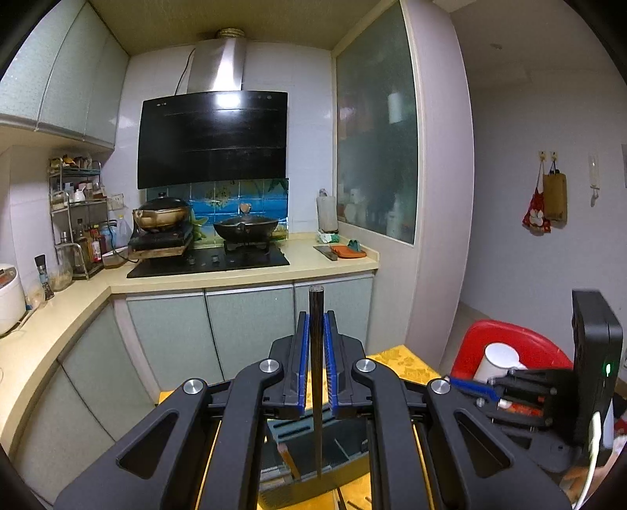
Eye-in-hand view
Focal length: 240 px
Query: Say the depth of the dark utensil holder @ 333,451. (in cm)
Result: 26.2cm.
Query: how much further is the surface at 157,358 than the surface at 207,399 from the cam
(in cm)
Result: 82.1cm.
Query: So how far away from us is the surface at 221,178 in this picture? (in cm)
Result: 117.1cm.
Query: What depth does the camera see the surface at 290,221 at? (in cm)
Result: 149.4cm.
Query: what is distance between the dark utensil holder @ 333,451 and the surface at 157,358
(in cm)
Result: 98.7cm.
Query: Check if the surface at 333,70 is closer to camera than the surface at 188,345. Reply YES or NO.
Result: NO.
